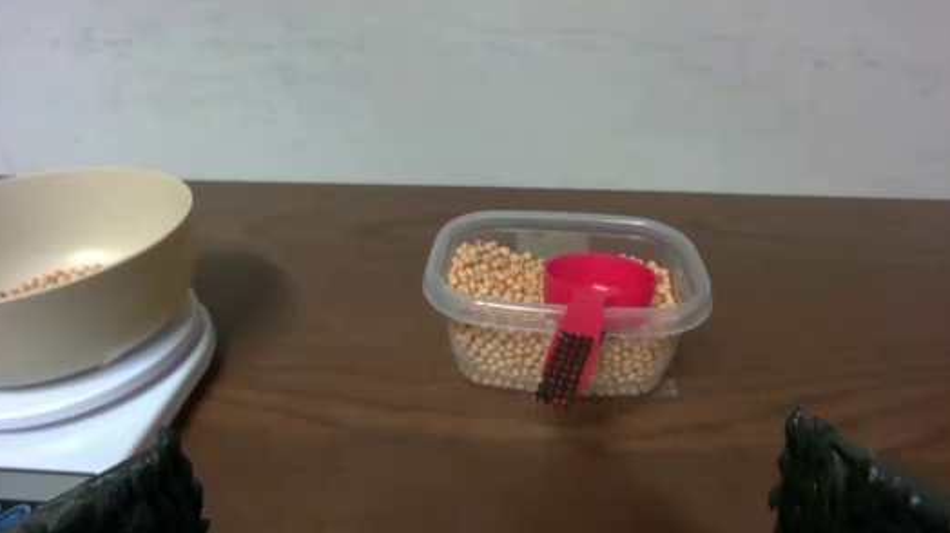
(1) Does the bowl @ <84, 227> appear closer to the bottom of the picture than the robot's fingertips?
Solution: no
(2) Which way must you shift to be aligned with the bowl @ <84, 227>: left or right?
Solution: left
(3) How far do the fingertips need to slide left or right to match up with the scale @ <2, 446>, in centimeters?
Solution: left by 23.3 centimeters
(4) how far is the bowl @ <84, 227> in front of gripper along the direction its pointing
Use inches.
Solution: 11.3 inches
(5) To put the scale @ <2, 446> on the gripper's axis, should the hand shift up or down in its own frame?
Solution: down
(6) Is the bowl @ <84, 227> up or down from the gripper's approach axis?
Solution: down
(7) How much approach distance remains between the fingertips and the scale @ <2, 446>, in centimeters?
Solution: 15.3 centimeters
